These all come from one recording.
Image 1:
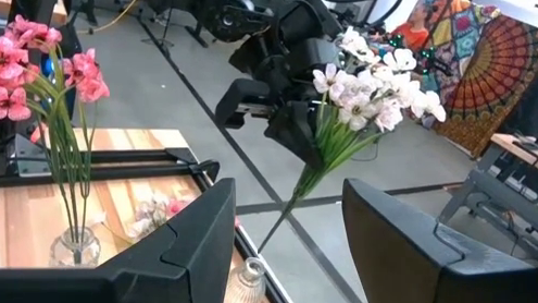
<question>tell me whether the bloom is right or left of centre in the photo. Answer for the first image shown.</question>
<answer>left</answer>
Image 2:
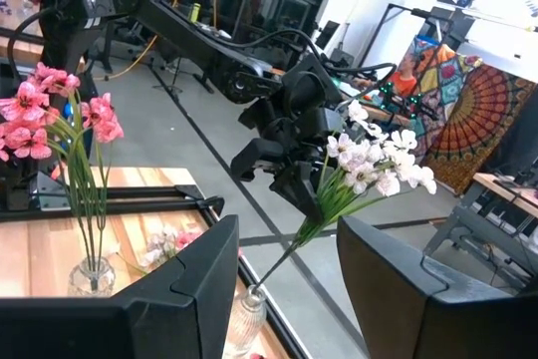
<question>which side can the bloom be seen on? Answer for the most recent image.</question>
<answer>left</answer>
